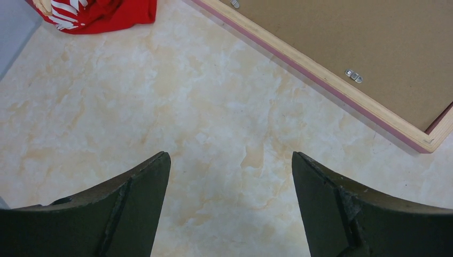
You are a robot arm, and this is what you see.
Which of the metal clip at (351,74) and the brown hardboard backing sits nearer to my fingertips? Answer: The metal clip.
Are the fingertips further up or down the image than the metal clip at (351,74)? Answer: Down.
